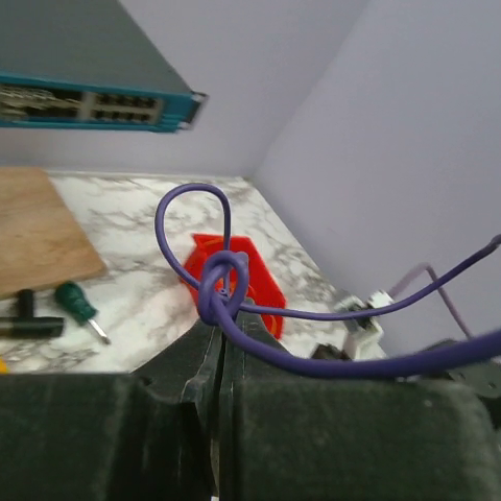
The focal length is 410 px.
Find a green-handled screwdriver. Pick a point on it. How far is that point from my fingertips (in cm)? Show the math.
Where the fingertips would meet: at (233, 307), depth ~ 14.9 cm
Green-handled screwdriver: at (68, 294), depth ~ 50.5 cm
Ahead = object depth - fingertip depth = 50.5 - 14.9 = 35.6 cm
Right of the fingertips ~ -22.1 cm
Down from the fingertips ~ 3.0 cm
Straight-line distance = sqrt(ahead**2 + right**2 + down**2) = sqrt(35.6**2 + (-22.1)**2 + 3.0**2) = 42.0 cm
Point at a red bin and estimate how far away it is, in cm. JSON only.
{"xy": [265, 292], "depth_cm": 67.8}
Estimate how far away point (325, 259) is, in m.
0.95
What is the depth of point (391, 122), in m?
0.81
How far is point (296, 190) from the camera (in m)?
0.98
